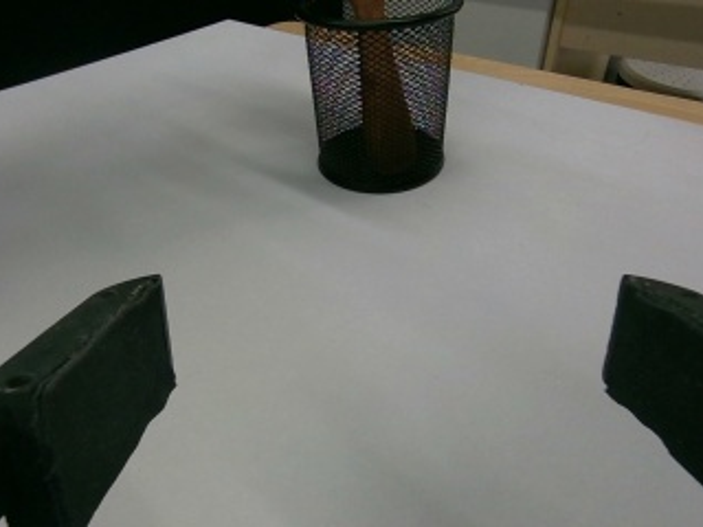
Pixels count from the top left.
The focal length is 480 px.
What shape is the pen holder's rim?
Round
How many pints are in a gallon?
Eight pints
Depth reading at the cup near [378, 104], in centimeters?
25.9 centimeters
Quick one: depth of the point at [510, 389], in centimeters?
18.3 centimeters
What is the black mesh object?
A pen holder
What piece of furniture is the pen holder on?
Table
